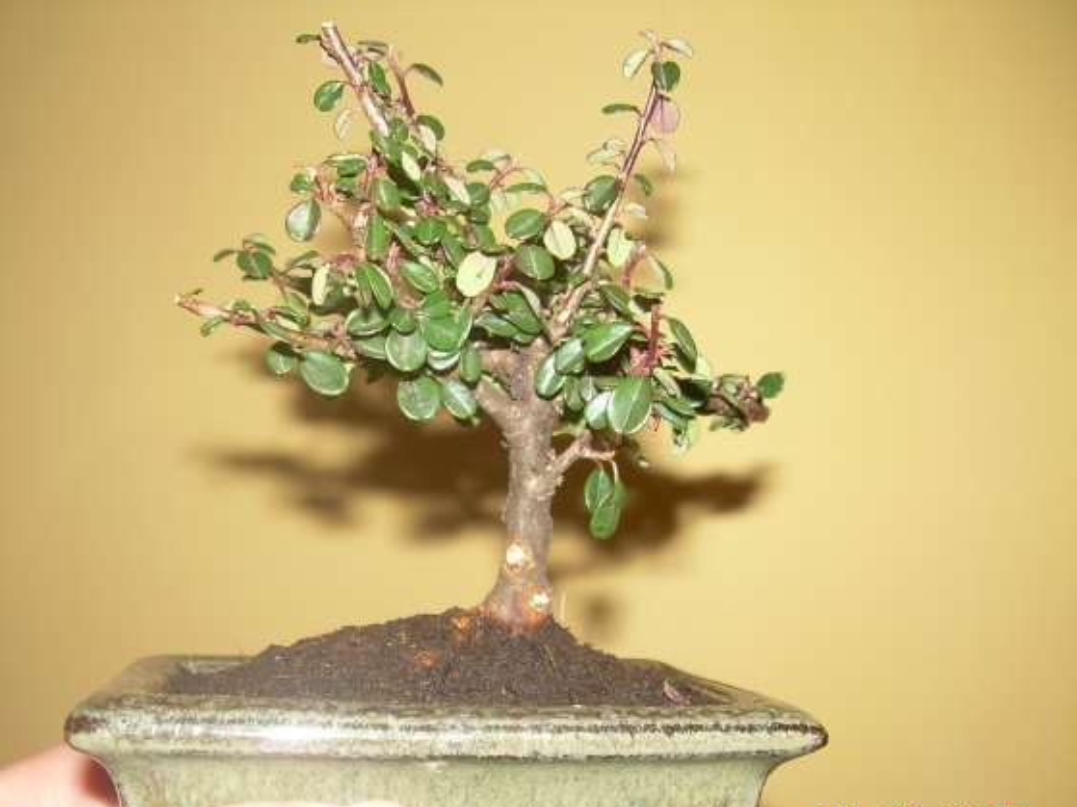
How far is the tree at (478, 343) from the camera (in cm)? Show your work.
Opposite edges: (322, 23), (732, 429)
Physical span ≈ 10.7 cm
Span in the image = √((732 − 322)² + (429 − 23)²) = 577 px
Focal length ≈ 1350 px
Distance from the camera = focal length × physical span ÷ span in the image = 1350 × 10.7 ÷ 577 = 25.0 cm
